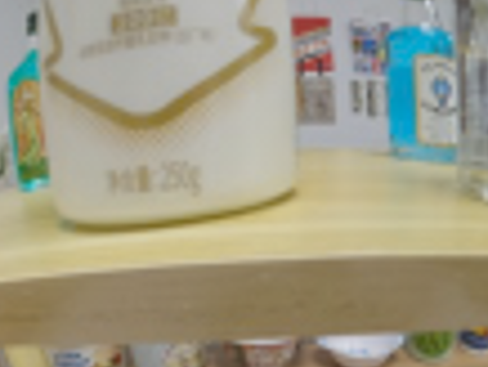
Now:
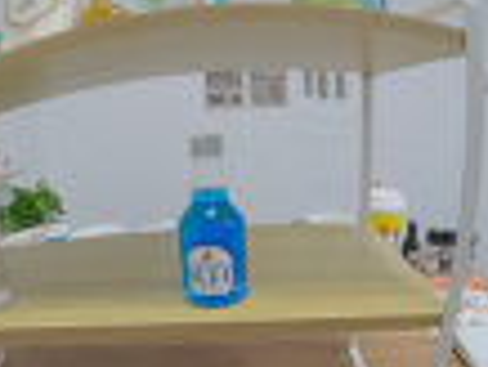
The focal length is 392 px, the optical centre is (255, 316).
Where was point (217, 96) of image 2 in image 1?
hidden
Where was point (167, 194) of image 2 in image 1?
hidden
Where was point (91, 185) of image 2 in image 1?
hidden
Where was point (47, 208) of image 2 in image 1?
hidden
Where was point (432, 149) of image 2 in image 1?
hidden
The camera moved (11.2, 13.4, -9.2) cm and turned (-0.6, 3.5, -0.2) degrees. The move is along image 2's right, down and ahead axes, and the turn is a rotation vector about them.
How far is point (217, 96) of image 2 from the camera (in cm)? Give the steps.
Match in image 1: hidden, so can't triangulate
Depth ≈ 171.6 cm
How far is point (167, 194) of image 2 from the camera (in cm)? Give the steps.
Match in image 1: hidden, so can't triangulate
Depth ≈ 196.2 cm
